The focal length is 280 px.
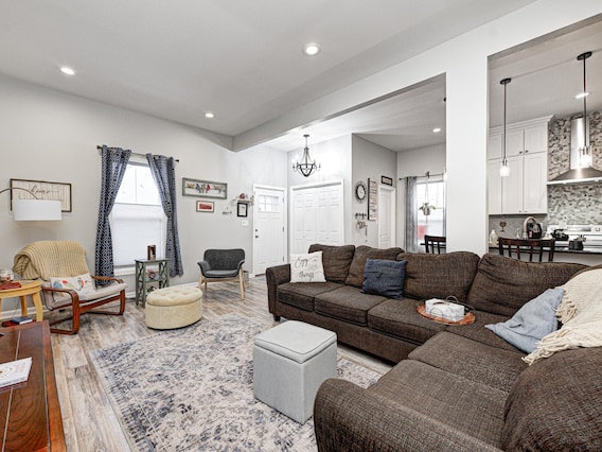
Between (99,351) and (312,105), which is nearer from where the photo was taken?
(99,351)

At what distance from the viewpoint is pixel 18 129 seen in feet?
10.8

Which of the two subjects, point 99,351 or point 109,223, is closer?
point 99,351

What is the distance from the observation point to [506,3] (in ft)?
7.33

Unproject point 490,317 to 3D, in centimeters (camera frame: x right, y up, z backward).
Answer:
(139, -68, -211)

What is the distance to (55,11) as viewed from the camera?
219cm

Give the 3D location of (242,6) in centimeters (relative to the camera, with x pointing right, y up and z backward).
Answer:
(-48, 177, -223)

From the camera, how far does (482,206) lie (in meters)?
2.49

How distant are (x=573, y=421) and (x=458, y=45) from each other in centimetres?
299

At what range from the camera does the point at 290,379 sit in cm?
165

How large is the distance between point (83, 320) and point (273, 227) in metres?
3.90

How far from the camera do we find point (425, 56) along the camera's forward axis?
2816 millimetres

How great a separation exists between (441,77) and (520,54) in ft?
3.40

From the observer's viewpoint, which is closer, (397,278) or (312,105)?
(397,278)

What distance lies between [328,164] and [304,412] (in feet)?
15.9

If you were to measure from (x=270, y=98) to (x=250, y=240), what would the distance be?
3.01 m

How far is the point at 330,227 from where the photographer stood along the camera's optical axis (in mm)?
5778

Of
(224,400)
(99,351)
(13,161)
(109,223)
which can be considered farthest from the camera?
(109,223)

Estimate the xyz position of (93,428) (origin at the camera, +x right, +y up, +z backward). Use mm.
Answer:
(-1199, -1164, -1549)

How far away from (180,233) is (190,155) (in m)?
1.41

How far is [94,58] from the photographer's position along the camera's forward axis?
2863 mm

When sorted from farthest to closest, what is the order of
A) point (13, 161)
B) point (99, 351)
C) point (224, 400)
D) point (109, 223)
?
point (109, 223) > point (13, 161) > point (99, 351) > point (224, 400)

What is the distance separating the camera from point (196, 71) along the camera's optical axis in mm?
3163
